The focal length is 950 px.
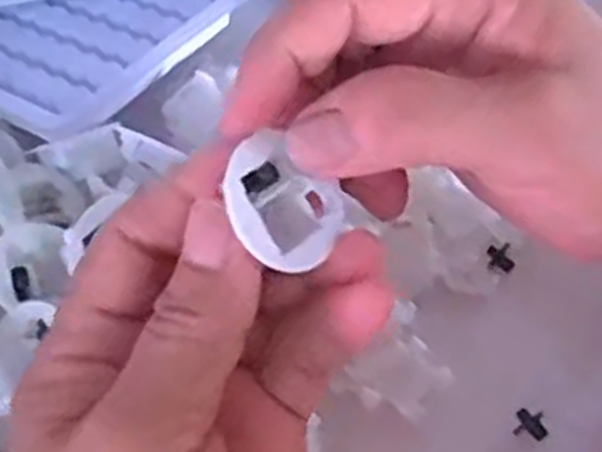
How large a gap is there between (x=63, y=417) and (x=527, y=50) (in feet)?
0.43

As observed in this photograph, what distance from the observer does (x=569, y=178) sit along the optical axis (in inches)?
8.40

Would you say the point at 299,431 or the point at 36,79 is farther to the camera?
the point at 36,79

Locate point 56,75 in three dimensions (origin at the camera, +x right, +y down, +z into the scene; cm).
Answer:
(-8.5, -5.2, 33.2)

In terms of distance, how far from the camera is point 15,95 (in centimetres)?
32.3

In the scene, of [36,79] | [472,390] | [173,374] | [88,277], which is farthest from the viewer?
[36,79]

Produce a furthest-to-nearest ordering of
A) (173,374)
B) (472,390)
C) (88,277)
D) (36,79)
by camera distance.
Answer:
(36,79)
(472,390)
(88,277)
(173,374)

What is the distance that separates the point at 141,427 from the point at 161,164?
14.0cm

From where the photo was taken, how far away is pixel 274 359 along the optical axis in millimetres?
236

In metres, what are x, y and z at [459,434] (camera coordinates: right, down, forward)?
(0.048, 0.062, 0.291)

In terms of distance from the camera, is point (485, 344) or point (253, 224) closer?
point (253, 224)

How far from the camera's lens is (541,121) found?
207mm

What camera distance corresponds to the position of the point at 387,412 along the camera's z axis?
29.3cm

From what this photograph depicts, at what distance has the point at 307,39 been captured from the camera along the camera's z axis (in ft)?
0.71

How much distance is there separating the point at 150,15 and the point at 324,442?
0.17 m

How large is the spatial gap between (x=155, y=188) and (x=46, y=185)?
102 millimetres

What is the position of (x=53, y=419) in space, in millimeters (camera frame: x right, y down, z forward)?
(-52, 41, 209)

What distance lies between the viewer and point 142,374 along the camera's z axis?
202 millimetres

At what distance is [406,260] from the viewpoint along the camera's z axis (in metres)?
0.31

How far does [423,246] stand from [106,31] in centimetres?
14.0

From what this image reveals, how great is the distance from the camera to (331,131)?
0.22m

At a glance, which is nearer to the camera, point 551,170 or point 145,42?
point 551,170
